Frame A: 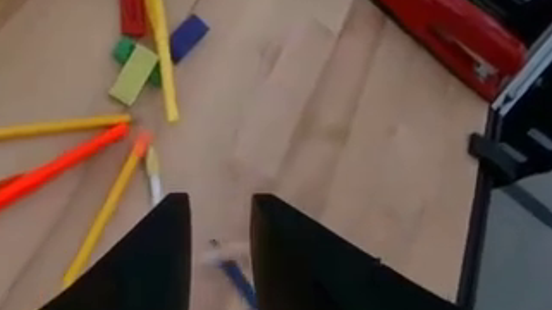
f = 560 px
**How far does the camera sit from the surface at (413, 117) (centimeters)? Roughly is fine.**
Close to 59 cm.

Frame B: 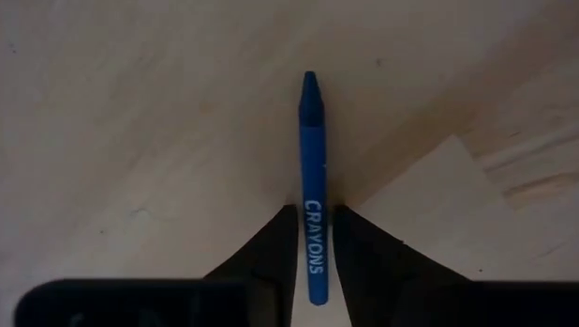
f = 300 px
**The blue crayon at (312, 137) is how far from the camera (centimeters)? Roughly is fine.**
Around 8 cm.

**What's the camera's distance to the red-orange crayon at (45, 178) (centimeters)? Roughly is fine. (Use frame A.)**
It's about 36 cm away.

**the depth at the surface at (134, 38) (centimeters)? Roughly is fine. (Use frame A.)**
Its depth is about 44 cm.

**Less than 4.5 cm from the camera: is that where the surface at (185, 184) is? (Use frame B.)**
no

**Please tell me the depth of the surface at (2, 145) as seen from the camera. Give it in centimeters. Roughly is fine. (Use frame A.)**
Its depth is about 36 cm.

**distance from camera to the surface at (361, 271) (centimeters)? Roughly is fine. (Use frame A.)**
8 cm.

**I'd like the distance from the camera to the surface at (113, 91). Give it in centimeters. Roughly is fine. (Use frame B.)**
I'd estimate 8 cm.

